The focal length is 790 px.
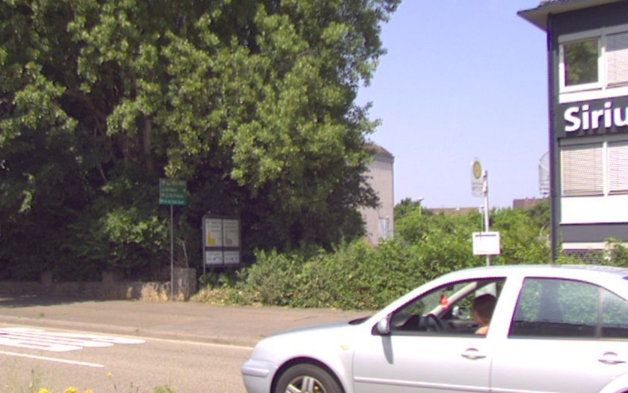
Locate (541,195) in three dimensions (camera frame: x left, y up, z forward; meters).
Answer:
(-9.20, 0.01, 34.39)

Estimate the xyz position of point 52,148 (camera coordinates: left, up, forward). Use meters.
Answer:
(7.09, 1.27, 20.83)

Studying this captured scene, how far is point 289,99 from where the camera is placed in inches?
753

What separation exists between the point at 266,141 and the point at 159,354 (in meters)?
7.98

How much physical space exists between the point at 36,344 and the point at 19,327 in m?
4.13

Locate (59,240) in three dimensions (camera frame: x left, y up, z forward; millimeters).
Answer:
(7760, -1293, 23303)

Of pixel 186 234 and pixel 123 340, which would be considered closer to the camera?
pixel 123 340

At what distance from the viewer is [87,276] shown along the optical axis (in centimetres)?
2330

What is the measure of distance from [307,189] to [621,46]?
13375mm

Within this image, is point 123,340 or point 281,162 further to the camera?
point 281,162

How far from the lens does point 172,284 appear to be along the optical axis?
2185 cm

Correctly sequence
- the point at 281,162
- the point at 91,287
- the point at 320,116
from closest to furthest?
the point at 281,162 → the point at 320,116 → the point at 91,287

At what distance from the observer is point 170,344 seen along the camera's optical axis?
44.9ft

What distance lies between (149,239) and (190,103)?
3987 millimetres

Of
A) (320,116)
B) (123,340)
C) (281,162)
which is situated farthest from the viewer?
(320,116)

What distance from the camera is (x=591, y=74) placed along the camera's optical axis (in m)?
28.8

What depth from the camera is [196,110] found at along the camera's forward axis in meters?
19.4

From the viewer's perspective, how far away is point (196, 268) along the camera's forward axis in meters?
24.1

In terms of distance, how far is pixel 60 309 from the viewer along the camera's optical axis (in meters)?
19.6

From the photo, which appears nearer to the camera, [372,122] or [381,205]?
[372,122]

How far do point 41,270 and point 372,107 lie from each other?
439 inches

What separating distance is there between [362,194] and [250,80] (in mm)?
4518

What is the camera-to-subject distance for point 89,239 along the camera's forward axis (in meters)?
21.9
